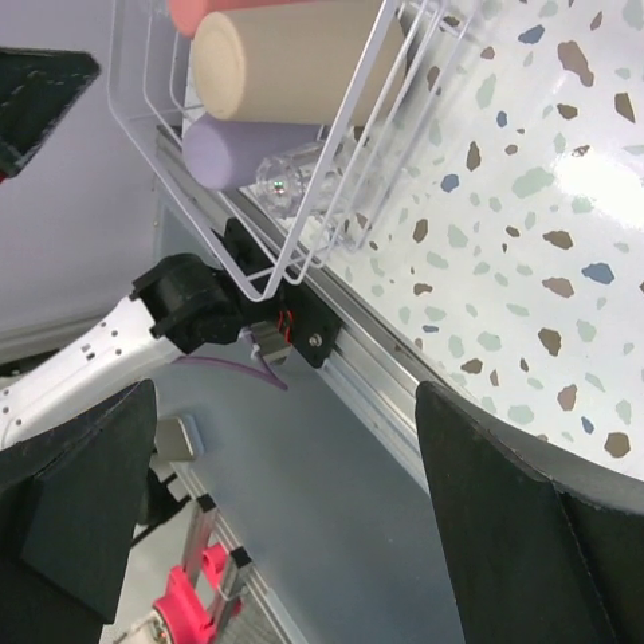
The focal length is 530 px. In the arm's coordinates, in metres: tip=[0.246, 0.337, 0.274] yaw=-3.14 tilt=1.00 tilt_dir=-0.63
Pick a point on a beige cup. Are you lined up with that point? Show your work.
Beige cup: at (277, 63)
Spot straight below the gripper: (642, 264)
Offset right in the picture ≈ -0.168 m
Offset up in the picture ≈ 0.109 m
Picture right, in the arm's axes = (cos(yaw), sin(yaw)) = (cos(-3.14), sin(-3.14)) = (-1.000, -0.002)
Picture up, in the arm's axes = (-sin(yaw), cos(yaw)) = (0.002, -1.000)
Move = offset right * picture right + offset up * picture up = -0.168 * (-1.000, -0.002) + 0.109 * (0.002, -1.000) = (0.168, -0.109) m
Target = tip + move = (0.246, 0.337) + (0.168, -0.109) = (0.414, 0.228) m
Distance to move = sqrt(0.168^2 + (-0.109)^2) = 0.200 m
Lined up (within 0.02 m)? 0.200 >= 0.02, so no
